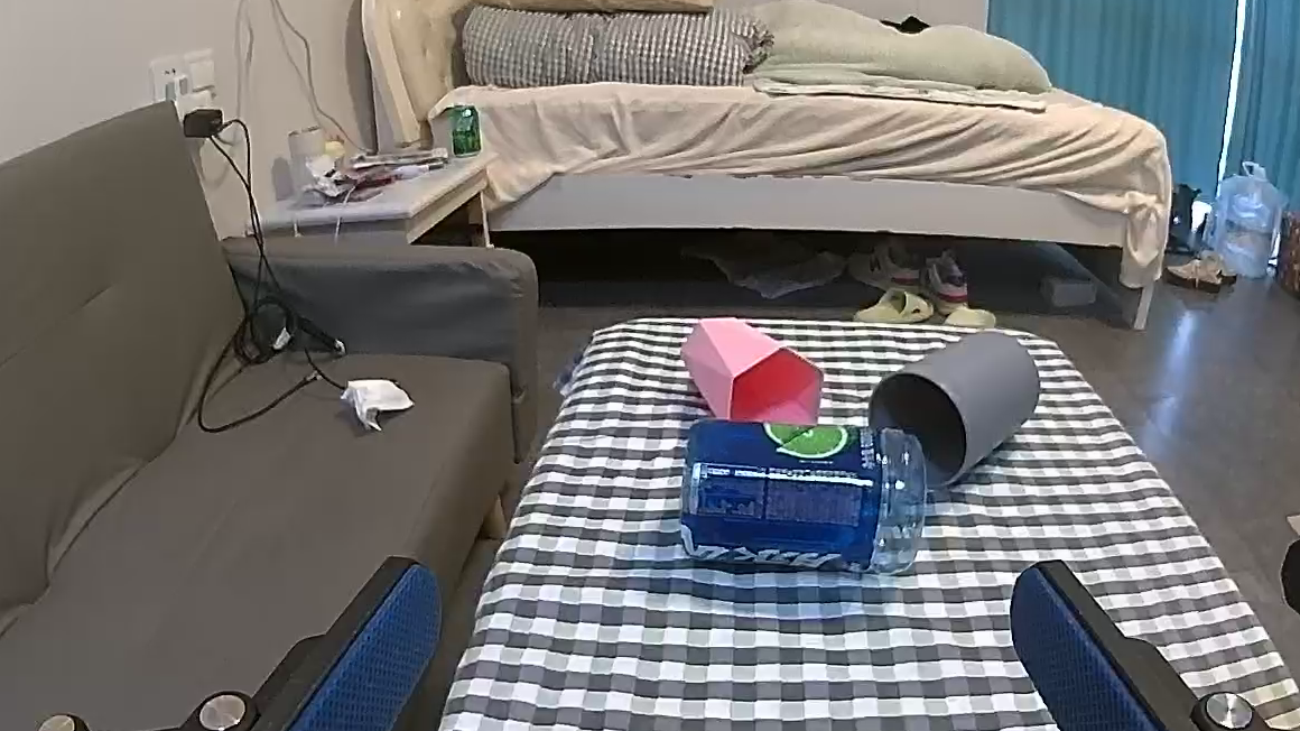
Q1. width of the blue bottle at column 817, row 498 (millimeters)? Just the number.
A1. 66

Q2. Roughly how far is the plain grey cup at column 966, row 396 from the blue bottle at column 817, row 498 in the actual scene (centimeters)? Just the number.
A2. 12.0

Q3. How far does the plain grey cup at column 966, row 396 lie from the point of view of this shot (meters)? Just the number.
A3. 0.362

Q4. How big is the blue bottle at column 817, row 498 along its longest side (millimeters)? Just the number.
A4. 111

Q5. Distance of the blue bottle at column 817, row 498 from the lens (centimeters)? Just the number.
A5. 29.8

